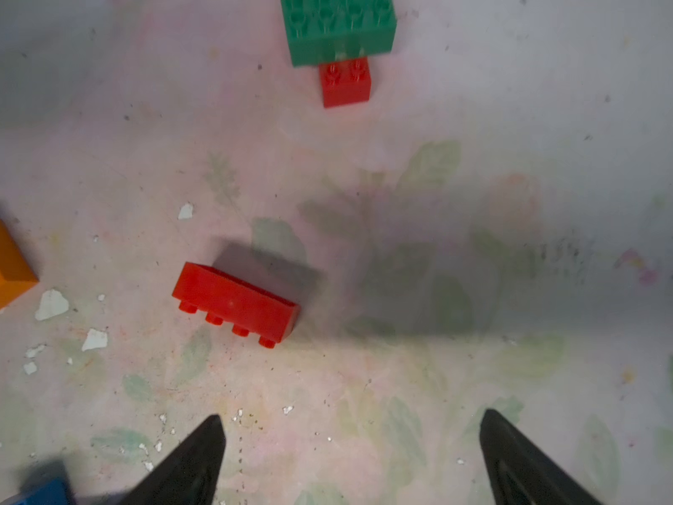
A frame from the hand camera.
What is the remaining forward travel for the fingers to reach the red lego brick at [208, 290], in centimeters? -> about 6.6 centimeters
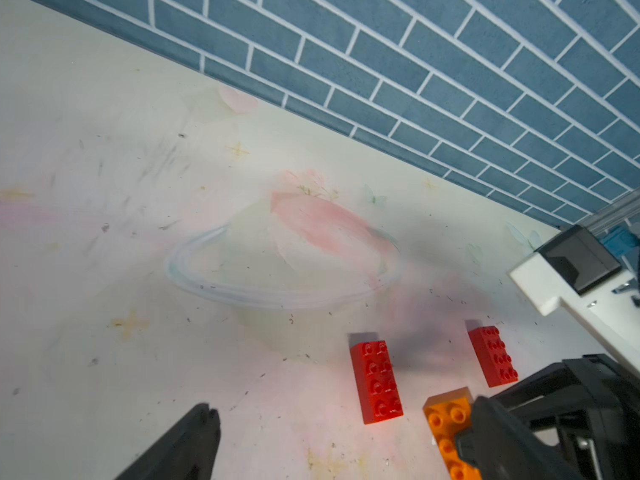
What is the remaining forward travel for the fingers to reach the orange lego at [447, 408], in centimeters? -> about 5.0 centimeters
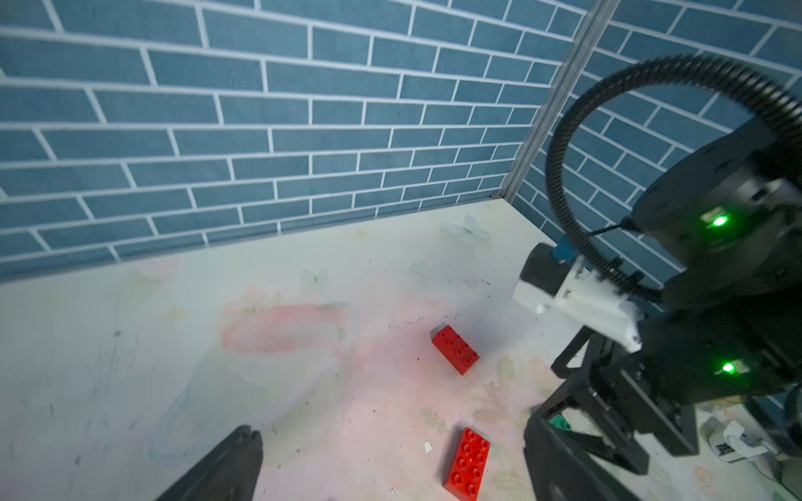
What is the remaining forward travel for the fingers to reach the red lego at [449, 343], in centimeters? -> about 25.2 centimeters
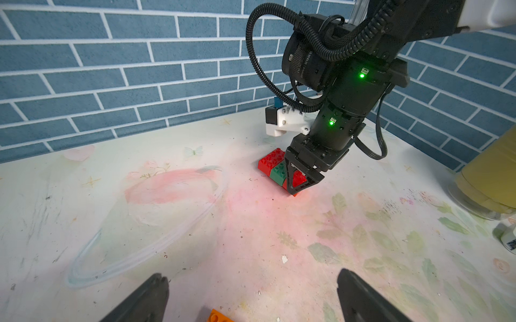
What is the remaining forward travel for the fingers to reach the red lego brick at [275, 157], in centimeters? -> about 28.3 centimeters
